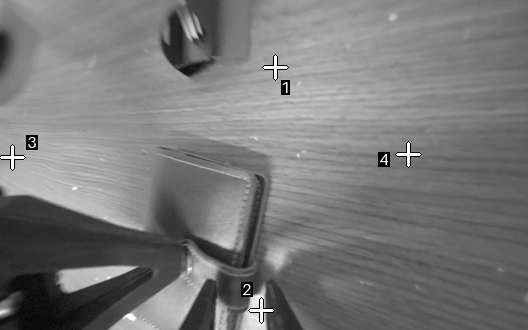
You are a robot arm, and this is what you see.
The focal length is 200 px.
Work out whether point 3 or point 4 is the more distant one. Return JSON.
{"estimate": "point 3"}
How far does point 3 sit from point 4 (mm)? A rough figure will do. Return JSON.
{"estimate_mm": 481}
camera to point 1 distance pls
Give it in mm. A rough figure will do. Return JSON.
{"estimate_mm": 104}
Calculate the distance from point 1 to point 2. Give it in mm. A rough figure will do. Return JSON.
{"estimate_mm": 118}
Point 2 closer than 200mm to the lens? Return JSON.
{"estimate": true}
